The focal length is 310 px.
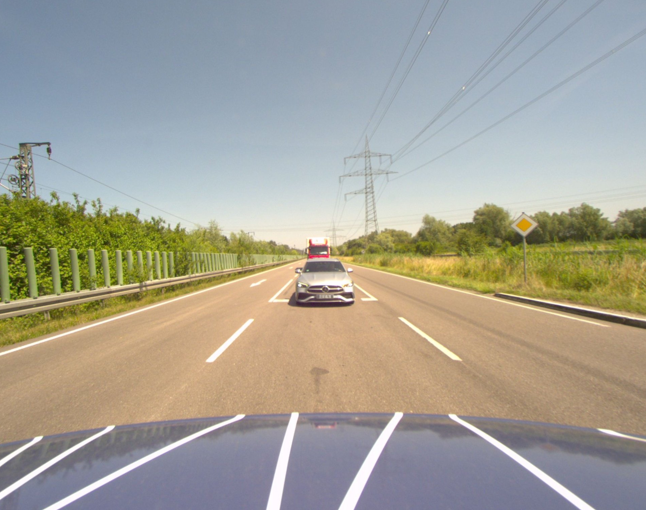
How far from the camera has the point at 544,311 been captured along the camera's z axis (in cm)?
876

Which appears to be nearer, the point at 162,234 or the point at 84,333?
the point at 84,333

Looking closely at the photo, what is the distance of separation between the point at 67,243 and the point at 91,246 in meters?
1.36

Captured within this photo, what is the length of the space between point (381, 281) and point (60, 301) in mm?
15388

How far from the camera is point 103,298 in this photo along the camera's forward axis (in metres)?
8.72

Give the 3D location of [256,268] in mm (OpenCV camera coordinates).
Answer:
(-7879, 1577, 34927)

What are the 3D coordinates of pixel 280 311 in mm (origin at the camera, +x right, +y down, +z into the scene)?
(-1348, 1709, 9117)

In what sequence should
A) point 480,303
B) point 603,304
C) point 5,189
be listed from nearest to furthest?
1. point 603,304
2. point 480,303
3. point 5,189

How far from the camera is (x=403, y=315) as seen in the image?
843cm

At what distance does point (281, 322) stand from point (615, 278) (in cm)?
1029

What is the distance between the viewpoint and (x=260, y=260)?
121ft

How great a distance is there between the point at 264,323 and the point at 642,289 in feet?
34.9

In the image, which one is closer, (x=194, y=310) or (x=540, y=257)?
(x=194, y=310)

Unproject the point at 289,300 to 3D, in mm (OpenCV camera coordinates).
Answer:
(-1321, 1709, 11413)

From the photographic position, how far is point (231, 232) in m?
47.8

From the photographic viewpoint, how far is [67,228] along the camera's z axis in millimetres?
11607

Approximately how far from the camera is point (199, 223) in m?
30.6

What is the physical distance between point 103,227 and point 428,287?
51.1 ft

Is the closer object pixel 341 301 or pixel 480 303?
pixel 341 301

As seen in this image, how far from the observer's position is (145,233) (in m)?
17.5

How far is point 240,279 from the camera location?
22014 millimetres

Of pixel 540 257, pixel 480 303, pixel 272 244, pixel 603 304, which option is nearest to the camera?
pixel 603 304

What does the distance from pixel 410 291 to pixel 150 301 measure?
1063 centimetres
